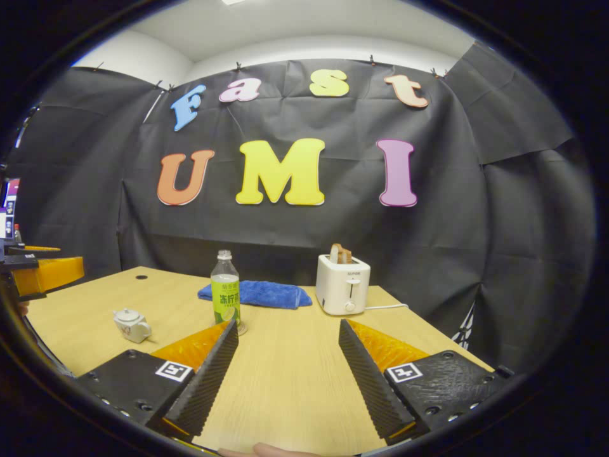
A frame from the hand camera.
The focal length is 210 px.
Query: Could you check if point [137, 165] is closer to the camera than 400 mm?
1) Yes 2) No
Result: 2
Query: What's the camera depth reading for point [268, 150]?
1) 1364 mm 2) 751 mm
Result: 2
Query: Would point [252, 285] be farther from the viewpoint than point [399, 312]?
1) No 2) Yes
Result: 2
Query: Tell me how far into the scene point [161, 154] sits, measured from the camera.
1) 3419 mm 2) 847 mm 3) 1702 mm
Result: 2
